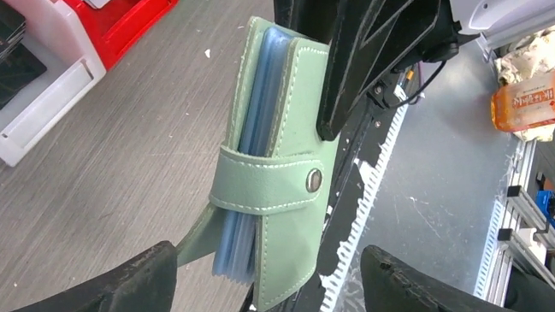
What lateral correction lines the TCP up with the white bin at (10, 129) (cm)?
20 to the left
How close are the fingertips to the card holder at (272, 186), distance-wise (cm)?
3
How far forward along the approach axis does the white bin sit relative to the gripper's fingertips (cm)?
15
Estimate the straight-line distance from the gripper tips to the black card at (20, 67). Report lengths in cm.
32
